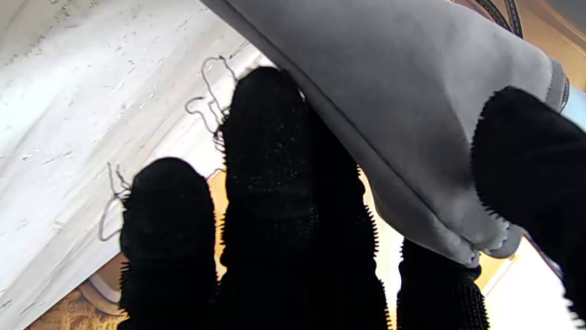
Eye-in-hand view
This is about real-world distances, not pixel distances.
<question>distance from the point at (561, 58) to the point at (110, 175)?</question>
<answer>78.1 centimetres</answer>
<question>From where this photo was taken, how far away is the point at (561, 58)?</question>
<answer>66.8 centimetres</answer>
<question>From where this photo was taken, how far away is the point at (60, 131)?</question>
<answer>22.8 centimetres</answer>
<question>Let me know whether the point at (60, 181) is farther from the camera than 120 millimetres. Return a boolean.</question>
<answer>True</answer>
